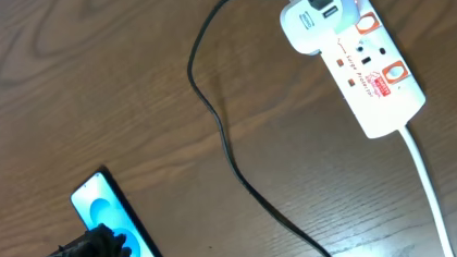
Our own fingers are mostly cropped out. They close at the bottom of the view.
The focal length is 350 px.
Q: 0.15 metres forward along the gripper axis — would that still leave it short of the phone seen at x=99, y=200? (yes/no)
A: yes
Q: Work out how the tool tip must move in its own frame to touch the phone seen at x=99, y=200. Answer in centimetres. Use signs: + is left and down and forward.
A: 24, 22, 30
